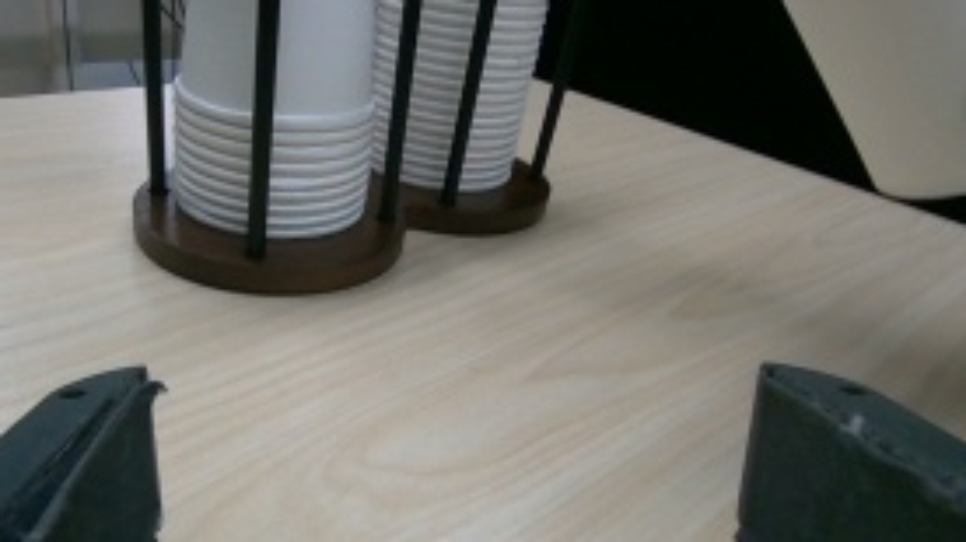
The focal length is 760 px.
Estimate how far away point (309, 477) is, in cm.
19.4
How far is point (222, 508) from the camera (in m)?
0.18
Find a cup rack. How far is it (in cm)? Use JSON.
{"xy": [225, 260], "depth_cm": 26.0}
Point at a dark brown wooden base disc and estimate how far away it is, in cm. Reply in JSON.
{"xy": [306, 267], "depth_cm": 26.6}
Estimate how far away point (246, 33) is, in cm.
24.3
